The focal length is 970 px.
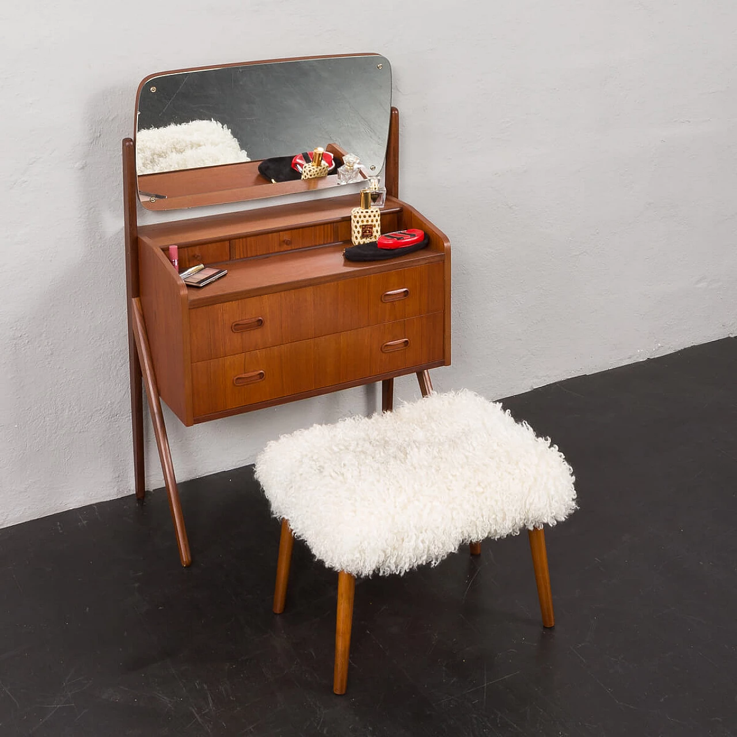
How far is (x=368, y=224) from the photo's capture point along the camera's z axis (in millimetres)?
2828

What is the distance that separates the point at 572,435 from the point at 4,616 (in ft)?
6.15

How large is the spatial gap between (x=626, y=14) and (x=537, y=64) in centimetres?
39

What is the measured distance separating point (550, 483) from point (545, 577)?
0.30m

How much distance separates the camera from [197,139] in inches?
103

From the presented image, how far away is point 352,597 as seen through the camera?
2.14 metres

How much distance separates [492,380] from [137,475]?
1320 mm

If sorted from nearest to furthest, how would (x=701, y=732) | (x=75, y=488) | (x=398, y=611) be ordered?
(x=701, y=732), (x=398, y=611), (x=75, y=488)

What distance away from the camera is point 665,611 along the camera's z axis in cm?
248

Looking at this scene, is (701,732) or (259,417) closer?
(701,732)

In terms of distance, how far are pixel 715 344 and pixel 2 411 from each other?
2.76m

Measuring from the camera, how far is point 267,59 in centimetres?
270

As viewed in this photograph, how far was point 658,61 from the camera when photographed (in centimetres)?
341

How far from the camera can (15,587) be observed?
2.60m

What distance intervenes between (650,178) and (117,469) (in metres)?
2.15

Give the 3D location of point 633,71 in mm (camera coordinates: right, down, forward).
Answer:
(916, -1025, 3367)

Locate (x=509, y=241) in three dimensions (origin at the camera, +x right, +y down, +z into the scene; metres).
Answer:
(0.49, -0.44, 3.37)

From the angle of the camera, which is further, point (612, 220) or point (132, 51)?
point (612, 220)

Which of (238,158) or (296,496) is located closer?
(296,496)

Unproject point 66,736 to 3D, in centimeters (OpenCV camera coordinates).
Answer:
(-65, 80, 211)

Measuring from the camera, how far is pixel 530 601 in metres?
2.53

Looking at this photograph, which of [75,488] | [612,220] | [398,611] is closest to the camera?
[398,611]

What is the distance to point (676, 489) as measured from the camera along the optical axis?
9.91ft
